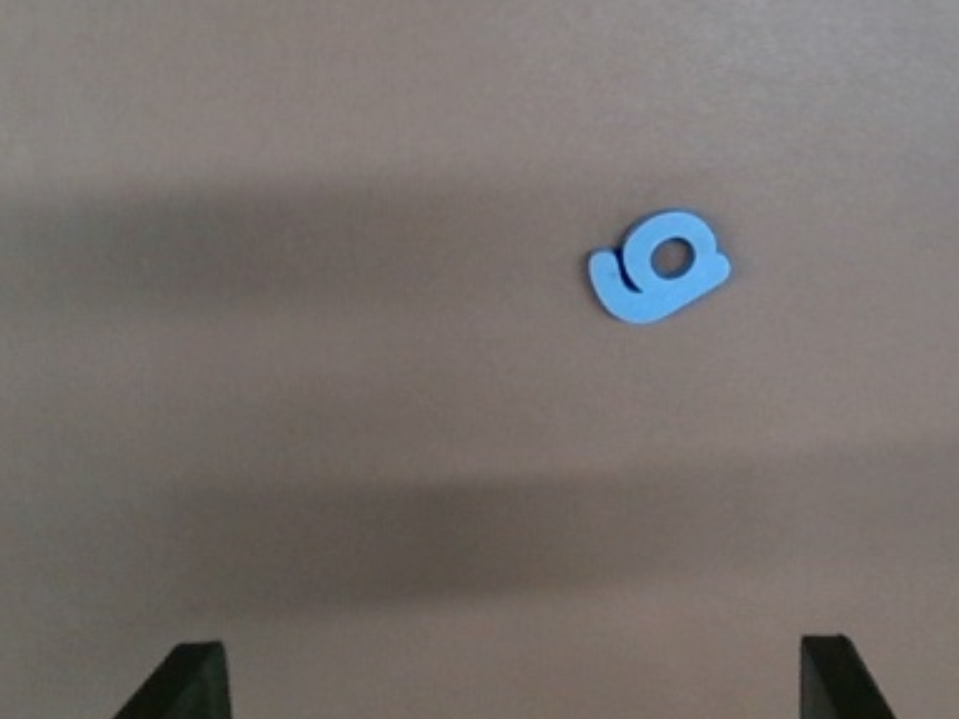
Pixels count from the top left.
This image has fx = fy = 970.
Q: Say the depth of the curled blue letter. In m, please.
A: I'd estimate 0.247 metres.
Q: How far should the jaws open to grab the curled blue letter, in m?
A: Maybe 0.033 metres.
